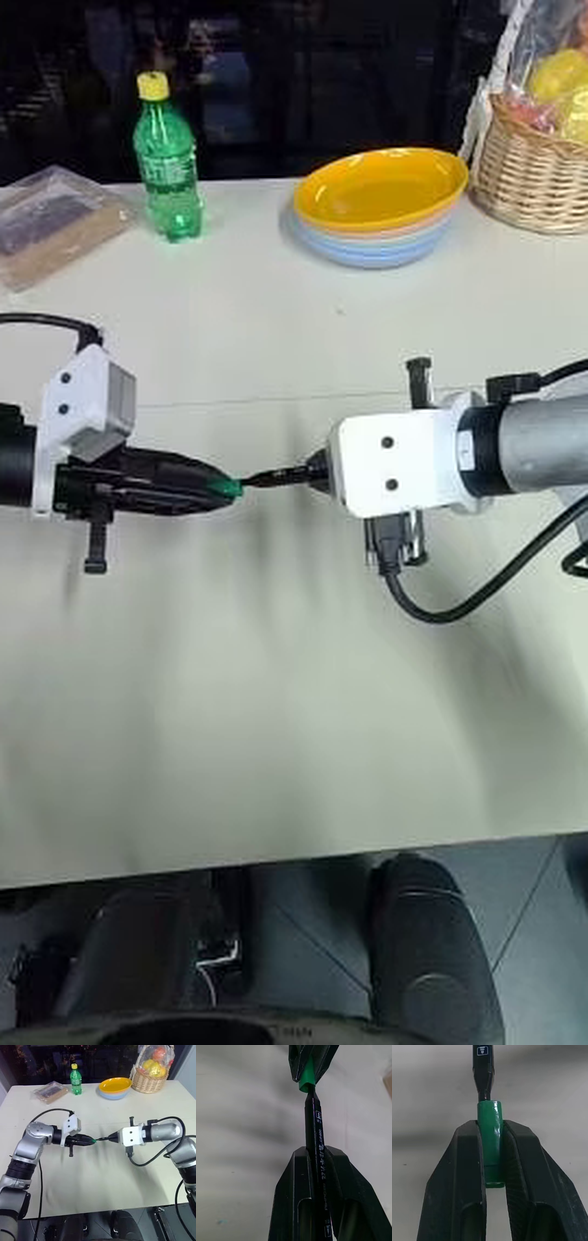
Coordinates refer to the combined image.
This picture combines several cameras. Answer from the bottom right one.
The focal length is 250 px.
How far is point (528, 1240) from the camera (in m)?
0.064
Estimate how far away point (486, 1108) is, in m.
0.099
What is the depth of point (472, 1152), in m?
0.072
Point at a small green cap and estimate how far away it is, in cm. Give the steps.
Location: (490, 1140)
Endpoints: (488, 1100), (496, 1187)
Span in the image = √((496 - 488)² + (1187 - 1100)²) = 87 px
Actual span ≈ 3.4 cm
Depth = focal length · actual span / span in the image = 250 · 3.4 / 87 = 9.8 cm
